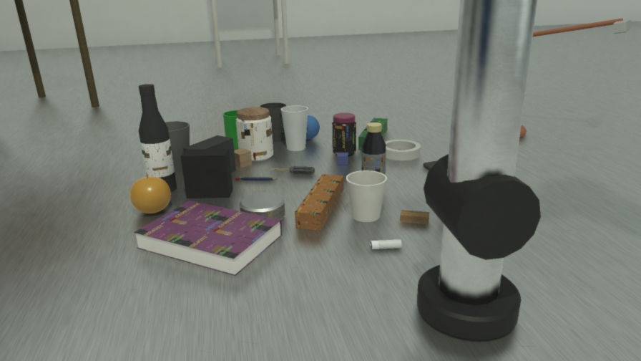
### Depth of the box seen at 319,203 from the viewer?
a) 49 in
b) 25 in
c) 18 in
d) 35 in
d

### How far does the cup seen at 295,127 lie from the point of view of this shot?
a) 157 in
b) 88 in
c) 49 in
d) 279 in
c

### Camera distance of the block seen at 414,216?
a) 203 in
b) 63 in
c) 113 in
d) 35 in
d

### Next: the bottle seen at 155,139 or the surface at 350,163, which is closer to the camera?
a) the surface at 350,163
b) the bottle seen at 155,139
b

